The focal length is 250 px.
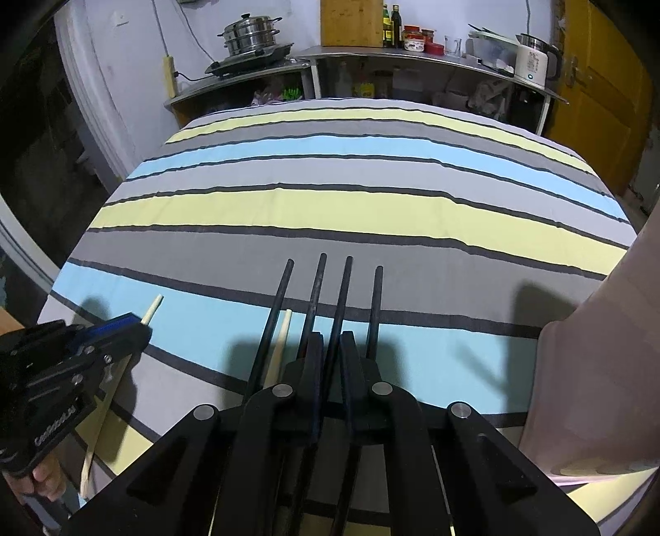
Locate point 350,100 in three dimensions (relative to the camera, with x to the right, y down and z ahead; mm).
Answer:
(36, -276, 327)

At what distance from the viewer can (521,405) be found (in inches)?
3.55

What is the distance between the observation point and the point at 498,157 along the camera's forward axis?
211 millimetres

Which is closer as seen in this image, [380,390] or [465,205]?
[380,390]

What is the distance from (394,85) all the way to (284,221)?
4.135 ft

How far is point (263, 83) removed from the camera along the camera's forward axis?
0.888m

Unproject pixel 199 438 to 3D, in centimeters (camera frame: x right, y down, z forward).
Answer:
(-3.5, 4.5, 5.3)

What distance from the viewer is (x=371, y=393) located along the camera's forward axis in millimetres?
75

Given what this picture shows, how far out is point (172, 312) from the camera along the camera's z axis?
146 millimetres

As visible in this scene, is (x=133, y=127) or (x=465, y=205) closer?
(x=465, y=205)

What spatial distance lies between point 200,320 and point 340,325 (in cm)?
8.5

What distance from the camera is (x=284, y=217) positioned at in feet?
0.590

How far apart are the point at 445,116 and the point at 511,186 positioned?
17.4 cm

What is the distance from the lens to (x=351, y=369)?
0.289ft

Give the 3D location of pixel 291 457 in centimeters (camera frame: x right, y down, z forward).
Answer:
(-1.7, 8.3, 9.4)

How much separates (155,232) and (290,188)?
134mm

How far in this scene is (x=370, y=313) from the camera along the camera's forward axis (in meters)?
0.131

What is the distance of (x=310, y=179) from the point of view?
203mm

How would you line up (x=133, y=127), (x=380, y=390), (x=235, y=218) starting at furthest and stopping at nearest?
(x=133, y=127) > (x=235, y=218) > (x=380, y=390)

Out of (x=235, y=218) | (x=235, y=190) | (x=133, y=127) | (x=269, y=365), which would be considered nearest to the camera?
(x=269, y=365)

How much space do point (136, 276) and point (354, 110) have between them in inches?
12.90

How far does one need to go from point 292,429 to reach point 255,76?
113.2 centimetres

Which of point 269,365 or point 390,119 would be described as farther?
point 390,119
